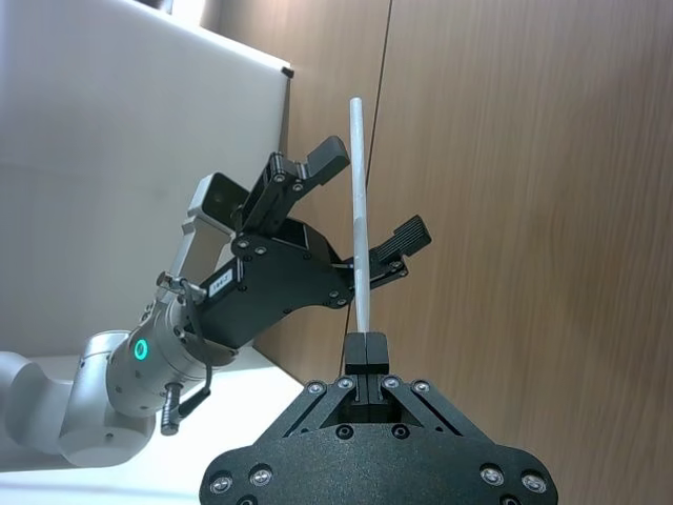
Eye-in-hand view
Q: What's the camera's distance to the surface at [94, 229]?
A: Roughly 32.8 in from the viewpoint.
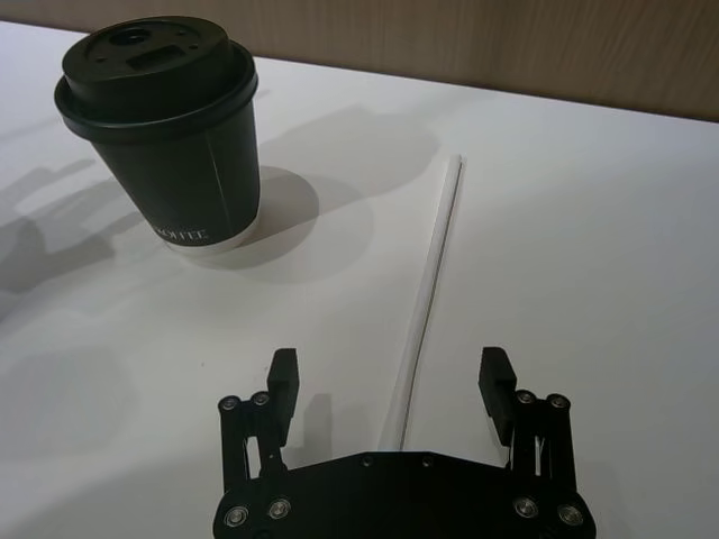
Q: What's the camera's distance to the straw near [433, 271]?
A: Roughly 10.0 in from the viewpoint.
